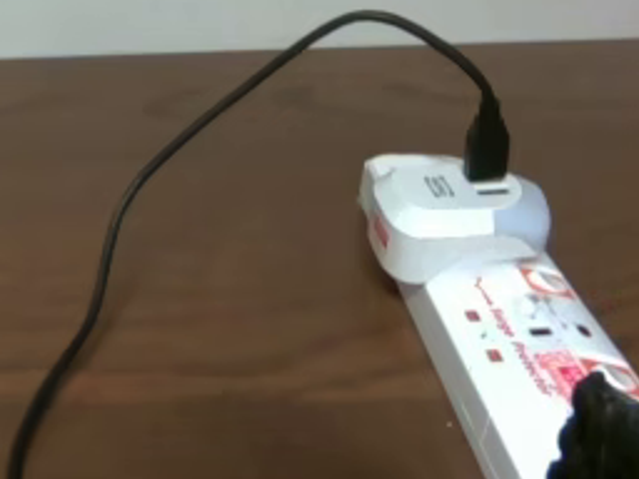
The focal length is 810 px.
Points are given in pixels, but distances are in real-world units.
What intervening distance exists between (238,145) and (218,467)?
0.777ft

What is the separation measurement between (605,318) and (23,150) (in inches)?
12.55

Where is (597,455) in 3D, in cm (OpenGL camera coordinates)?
(2.9, -2.3, -9.8)

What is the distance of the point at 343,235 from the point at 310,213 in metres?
0.025

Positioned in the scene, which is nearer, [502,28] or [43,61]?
[43,61]

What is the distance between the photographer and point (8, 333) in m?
0.339

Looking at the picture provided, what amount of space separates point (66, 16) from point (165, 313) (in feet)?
1.001

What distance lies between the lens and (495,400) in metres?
0.309

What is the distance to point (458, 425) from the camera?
12.92 inches

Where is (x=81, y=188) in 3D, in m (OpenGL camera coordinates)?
(-0.132, 0.028, -0.437)

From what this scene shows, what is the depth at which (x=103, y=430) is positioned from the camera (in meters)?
0.305

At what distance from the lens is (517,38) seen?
0.654 m

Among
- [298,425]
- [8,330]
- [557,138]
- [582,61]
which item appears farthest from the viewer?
[582,61]

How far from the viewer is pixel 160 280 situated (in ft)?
1.243

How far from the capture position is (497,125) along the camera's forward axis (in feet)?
1.142

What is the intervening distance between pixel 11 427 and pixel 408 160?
203mm

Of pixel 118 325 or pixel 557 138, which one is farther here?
pixel 557 138

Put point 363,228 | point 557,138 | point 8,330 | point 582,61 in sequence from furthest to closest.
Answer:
point 582,61, point 557,138, point 363,228, point 8,330

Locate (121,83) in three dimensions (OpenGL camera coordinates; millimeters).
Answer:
(-138, 109, -549)

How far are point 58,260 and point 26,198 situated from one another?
0.063 metres

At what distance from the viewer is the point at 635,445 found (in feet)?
0.300

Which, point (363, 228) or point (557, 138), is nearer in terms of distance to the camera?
point (363, 228)

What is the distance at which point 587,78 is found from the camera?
1.965 ft
